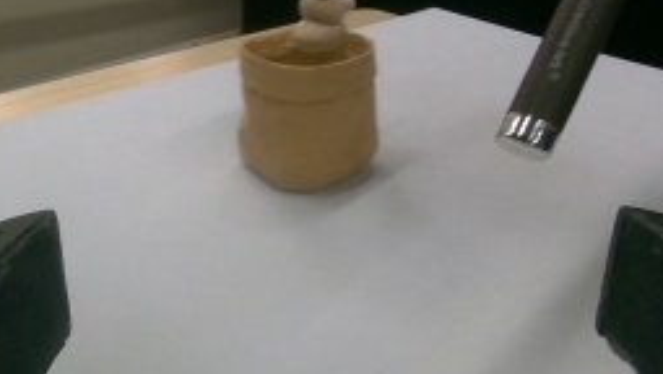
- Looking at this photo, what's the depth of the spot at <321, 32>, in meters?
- 0.329 meters.
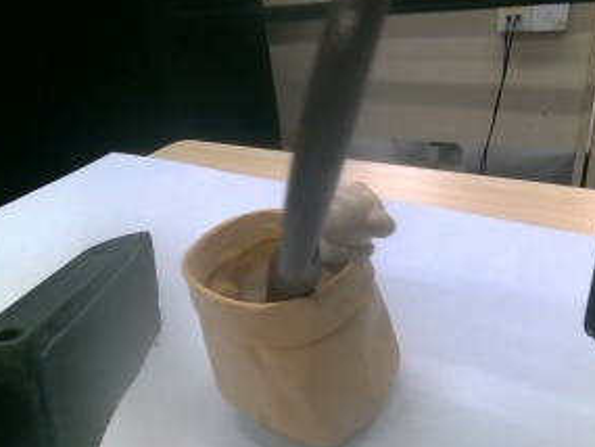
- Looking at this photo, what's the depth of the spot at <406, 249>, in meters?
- 0.296 meters.
